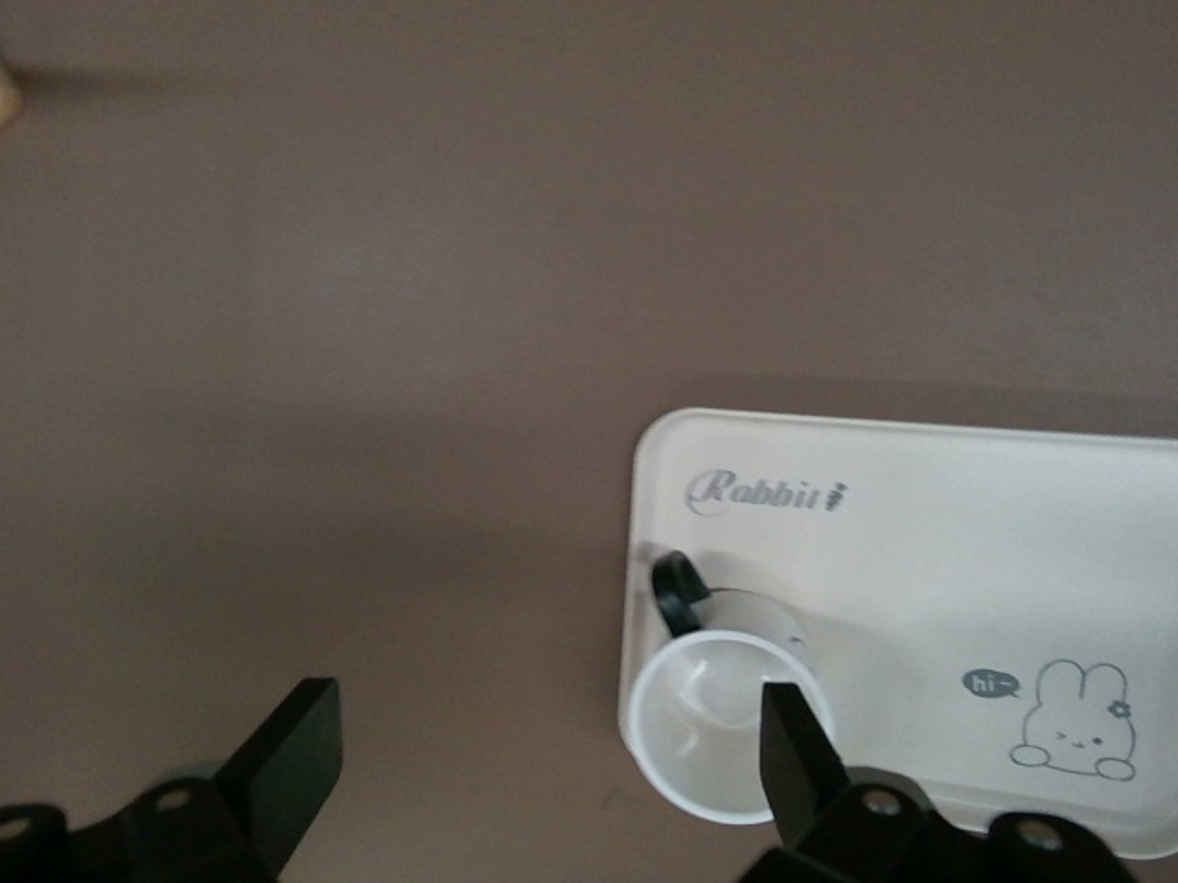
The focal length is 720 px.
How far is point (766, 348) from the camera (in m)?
0.40
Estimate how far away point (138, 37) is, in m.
0.47
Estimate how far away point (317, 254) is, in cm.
45.7
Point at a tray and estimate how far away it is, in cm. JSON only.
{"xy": [976, 578], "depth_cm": 37.9}
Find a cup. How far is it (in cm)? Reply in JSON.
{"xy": [692, 712], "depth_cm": 42.1}
